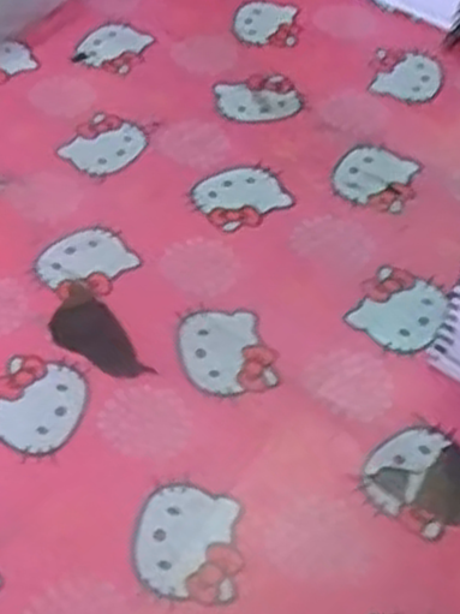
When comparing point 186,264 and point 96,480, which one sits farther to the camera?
point 186,264

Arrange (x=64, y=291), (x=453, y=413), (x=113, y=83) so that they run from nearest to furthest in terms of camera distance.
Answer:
(x=453, y=413) → (x=64, y=291) → (x=113, y=83)

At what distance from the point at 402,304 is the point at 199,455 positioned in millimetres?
218

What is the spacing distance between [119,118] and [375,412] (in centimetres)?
40.6

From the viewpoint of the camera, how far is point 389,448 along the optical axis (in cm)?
66.3

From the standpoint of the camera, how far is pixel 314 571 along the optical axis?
0.604m

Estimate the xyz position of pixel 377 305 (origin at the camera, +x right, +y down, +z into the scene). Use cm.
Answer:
(11.9, -0.1, 75.8)

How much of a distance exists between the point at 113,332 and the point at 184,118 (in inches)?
10.97

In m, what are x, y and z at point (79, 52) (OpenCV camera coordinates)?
(-0.160, -0.271, 0.985)

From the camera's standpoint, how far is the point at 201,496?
63.8 cm

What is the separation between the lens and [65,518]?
2.040ft

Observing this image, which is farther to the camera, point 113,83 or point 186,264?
point 113,83

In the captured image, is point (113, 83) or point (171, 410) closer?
point (171, 410)

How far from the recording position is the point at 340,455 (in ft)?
2.161

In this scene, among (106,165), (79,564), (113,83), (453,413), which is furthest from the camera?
(113,83)

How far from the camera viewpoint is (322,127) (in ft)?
2.948

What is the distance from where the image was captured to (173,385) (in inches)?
27.60

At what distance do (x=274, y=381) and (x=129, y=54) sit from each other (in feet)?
1.509

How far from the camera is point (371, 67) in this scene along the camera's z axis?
3.168ft

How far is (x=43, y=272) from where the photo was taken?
77.4 centimetres

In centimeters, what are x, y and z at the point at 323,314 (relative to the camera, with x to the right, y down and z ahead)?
(7.5, 0.6, 74.9)

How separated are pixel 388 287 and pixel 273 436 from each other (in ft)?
0.586

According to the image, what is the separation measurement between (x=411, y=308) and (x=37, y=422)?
0.309 meters
